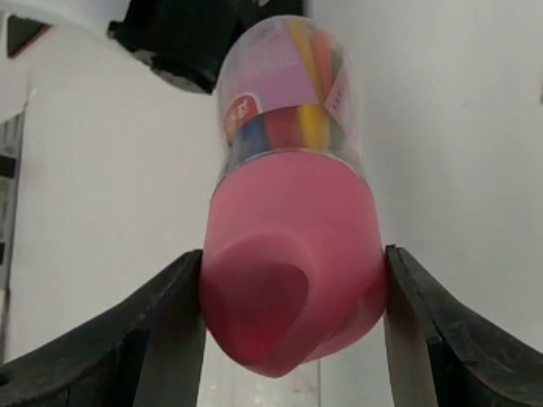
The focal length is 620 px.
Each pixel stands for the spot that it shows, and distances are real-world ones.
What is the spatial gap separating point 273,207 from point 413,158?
31.7 centimetres

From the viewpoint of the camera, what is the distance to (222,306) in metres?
0.131

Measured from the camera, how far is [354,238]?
131 millimetres

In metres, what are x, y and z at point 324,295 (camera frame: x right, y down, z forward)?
(0.011, 0.018, 0.124)

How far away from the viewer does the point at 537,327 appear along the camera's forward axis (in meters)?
0.351

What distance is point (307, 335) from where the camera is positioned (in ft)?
0.411

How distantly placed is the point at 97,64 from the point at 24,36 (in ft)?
0.681

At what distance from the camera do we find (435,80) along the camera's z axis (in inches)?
16.90

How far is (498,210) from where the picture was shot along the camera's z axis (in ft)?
1.248

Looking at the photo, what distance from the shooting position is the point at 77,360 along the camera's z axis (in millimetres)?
84

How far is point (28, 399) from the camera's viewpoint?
0.064 metres

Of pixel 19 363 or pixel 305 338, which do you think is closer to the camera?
pixel 19 363

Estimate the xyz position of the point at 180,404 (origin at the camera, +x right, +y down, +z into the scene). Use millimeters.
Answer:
(-16, 37, 116)

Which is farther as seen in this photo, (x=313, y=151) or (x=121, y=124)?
(x=121, y=124)

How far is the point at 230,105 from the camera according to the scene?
0.175 meters

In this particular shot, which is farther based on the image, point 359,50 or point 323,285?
point 359,50

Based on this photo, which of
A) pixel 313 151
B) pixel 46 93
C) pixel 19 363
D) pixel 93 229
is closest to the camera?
pixel 19 363

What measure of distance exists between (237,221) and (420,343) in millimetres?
53

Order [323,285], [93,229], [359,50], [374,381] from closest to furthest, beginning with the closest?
1. [323,285]
2. [374,381]
3. [359,50]
4. [93,229]

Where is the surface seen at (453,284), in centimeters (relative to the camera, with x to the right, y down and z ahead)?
(11.7, 5.2, 39.2)

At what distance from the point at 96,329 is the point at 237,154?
6.9 cm

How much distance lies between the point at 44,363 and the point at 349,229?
0.223 ft

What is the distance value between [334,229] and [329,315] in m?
0.018
